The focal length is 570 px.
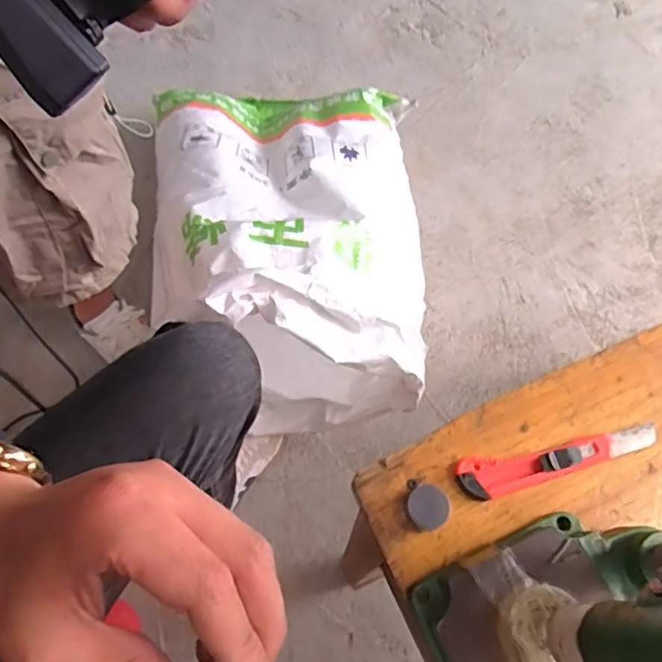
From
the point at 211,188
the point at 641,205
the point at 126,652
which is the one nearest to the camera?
the point at 126,652

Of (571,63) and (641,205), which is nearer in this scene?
(641,205)

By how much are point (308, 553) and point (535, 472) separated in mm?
538

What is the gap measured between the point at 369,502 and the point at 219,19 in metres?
1.213

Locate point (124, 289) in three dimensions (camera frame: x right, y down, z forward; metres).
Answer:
(-0.390, -0.078, 1.080)

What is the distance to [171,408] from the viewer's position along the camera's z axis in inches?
18.32

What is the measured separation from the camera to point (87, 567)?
20.6cm

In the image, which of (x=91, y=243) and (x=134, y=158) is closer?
(x=91, y=243)

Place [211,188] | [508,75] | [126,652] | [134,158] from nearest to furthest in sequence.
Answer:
[126,652], [211,188], [134,158], [508,75]

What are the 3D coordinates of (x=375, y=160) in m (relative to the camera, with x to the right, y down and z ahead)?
(0.080, -0.307, 1.029)

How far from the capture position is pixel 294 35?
4.499 feet

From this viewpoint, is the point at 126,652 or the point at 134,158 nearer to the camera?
the point at 126,652

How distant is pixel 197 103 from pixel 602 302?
86.9 cm

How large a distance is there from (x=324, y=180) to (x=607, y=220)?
25.90 inches

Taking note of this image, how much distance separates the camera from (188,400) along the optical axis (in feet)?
1.534

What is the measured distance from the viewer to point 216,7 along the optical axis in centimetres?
128.4

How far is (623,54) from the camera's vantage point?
1.433 metres

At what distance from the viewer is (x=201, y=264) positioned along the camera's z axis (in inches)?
30.53

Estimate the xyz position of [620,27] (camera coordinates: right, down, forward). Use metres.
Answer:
(0.749, -0.785, 1.479)

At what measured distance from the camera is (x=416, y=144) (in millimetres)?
1243

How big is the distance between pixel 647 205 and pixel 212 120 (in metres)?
0.916

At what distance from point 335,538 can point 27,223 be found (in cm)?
64.4

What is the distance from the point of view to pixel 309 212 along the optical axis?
89.7cm
